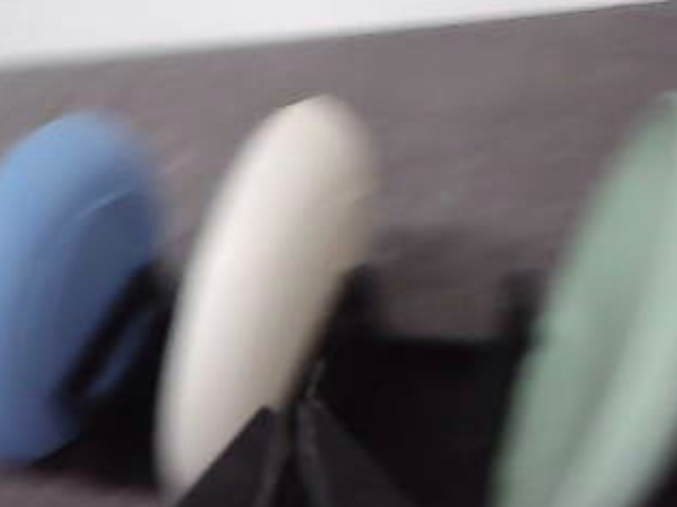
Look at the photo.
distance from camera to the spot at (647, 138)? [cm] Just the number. 44.5
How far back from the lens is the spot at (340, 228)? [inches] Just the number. 18.1
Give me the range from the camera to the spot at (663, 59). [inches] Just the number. 26.9
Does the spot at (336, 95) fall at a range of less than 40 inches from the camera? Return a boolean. True
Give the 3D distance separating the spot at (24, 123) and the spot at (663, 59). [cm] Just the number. 60.2
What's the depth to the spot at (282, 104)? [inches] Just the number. 32.0
